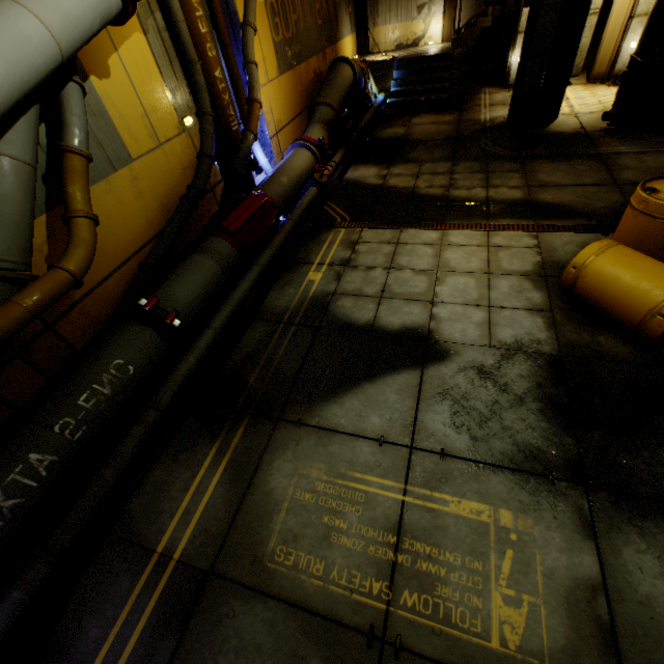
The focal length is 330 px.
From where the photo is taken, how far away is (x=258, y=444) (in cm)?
363

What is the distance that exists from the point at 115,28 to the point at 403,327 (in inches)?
222

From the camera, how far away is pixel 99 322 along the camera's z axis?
4.77 meters

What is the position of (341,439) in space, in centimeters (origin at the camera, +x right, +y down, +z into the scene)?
(10, 114, 354)

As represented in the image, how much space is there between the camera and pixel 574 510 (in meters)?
2.79

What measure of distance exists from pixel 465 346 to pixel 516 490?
5.64 feet

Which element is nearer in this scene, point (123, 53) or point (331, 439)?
point (331, 439)

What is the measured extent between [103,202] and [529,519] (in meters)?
6.19

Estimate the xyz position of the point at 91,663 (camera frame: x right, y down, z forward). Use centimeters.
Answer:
(-185, 256, 256)

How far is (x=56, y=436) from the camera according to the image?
327 cm

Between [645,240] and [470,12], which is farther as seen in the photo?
[470,12]

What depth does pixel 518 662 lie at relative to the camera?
88.4 inches

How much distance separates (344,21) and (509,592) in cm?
1685

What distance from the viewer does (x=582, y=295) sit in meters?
3.99

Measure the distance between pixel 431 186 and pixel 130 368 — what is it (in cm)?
679

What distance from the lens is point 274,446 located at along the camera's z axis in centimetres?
359

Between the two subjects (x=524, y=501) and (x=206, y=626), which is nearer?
(x=206, y=626)

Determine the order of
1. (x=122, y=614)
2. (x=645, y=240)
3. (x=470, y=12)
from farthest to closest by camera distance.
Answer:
(x=470, y=12) > (x=645, y=240) > (x=122, y=614)

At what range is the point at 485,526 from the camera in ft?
9.21

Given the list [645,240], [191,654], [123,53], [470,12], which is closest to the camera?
[191,654]

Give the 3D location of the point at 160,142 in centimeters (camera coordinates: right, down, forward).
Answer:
(-279, -308, 539)

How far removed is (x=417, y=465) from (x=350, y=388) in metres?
1.14

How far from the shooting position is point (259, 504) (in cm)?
319
